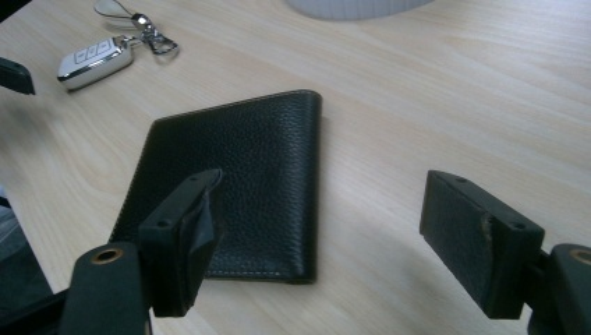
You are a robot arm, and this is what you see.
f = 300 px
What distance is the wallet from the camera at, in cm? Digits only.
16.7

What's the length of the vector from the wallet near x=251, y=137 to the fob near x=89, y=64, in cm? Digits only.
19.1

